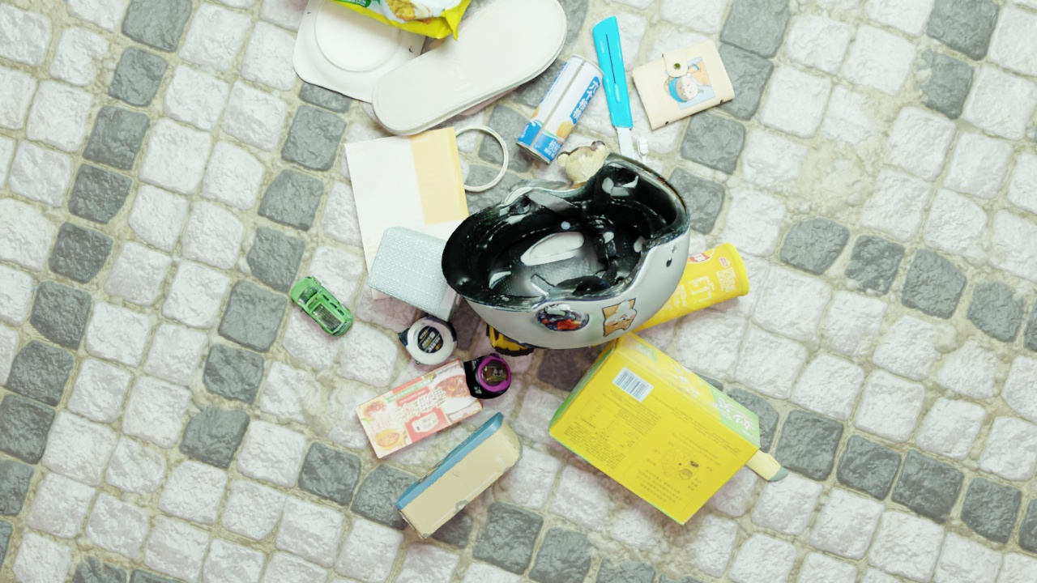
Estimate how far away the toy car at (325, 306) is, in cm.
97.4
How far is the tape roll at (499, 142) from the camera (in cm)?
97.2
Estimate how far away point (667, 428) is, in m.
0.886
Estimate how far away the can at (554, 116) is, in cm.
94.8
